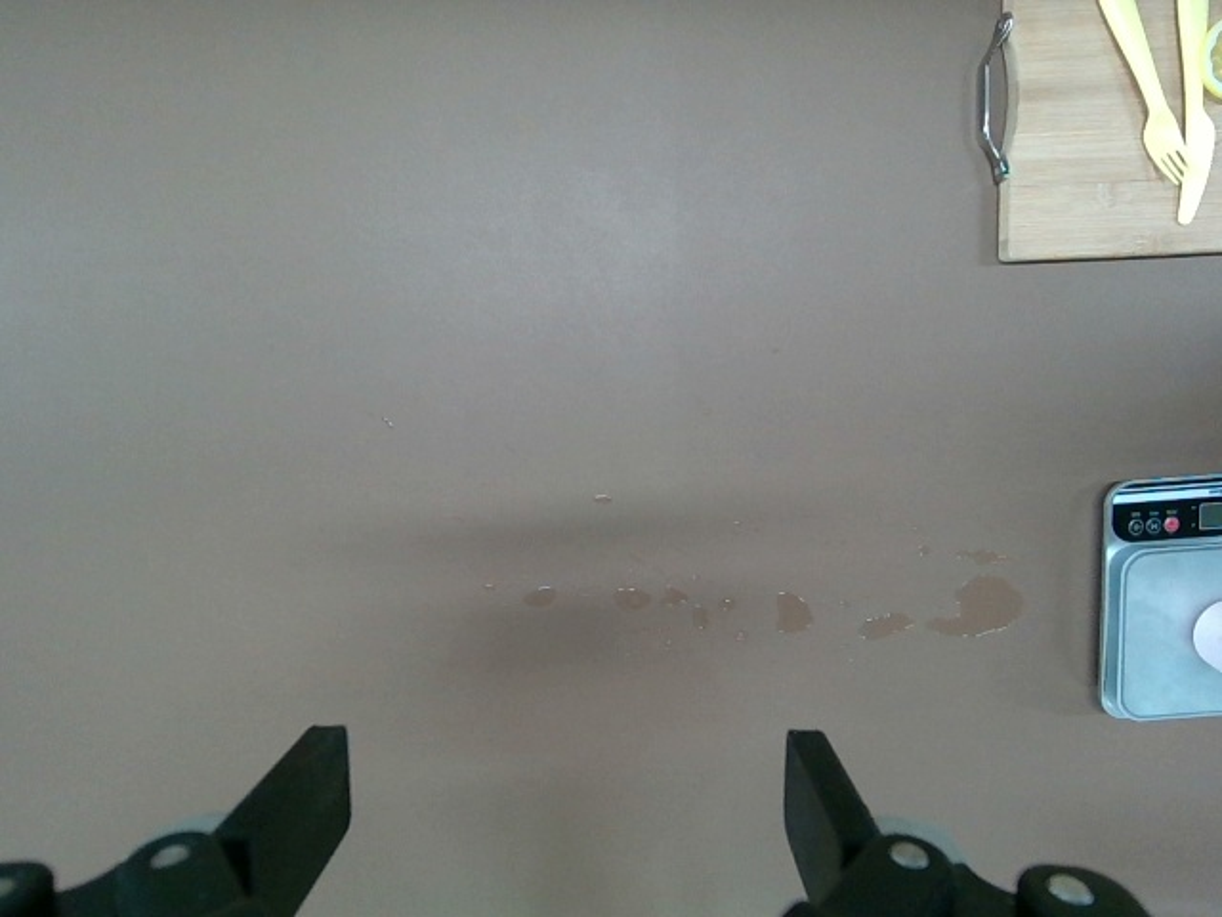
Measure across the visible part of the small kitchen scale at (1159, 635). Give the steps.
True size ≈ 19.7 cm
Edges: (1160, 478), (1160, 719)
Size in the image = 719 - 478 = 241 px
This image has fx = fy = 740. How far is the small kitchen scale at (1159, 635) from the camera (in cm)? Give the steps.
Distance from the camera = focal length * true size / size in the image = 740 * 19.7 / 241 = 60.5 cm
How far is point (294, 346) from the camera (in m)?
0.573
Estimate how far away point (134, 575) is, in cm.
59.9
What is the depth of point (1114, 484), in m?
0.603
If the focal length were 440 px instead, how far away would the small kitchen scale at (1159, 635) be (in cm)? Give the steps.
Distance from the camera = focal length * true size / size in the image = 440 * 19.7 / 241 = 36.0 cm
